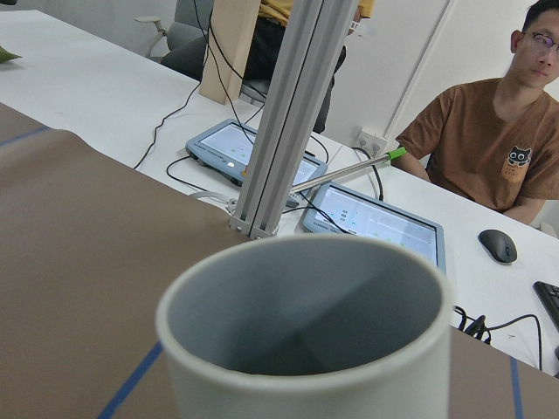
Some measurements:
I want to know how far the spot at pixel [130, 56] is from the camera.
133.0 centimeters

quick q: the spot at pixel [314, 246] under 34 centimeters from the cam? Reply YES or NO.
YES

what depth is the spot at pixel [68, 289] at
44.3 centimeters

